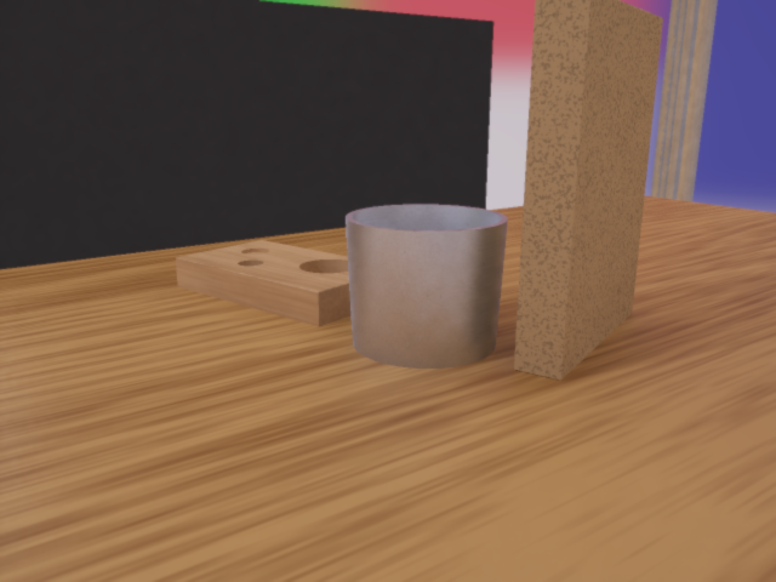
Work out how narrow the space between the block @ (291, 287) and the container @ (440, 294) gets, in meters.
Around 0.024 m
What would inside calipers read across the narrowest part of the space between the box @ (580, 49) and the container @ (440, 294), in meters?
Around 0.017 m
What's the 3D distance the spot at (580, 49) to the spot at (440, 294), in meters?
Around 0.132 m
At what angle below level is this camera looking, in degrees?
Around 16 degrees
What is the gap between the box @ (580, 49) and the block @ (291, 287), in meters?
Around 0.122 m
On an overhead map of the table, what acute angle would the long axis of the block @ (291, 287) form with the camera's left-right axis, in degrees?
Around 39 degrees
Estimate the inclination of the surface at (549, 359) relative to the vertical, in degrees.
Around 0 degrees
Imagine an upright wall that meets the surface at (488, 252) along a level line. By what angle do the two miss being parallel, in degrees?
Around 2 degrees
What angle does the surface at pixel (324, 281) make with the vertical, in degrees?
Around 90 degrees
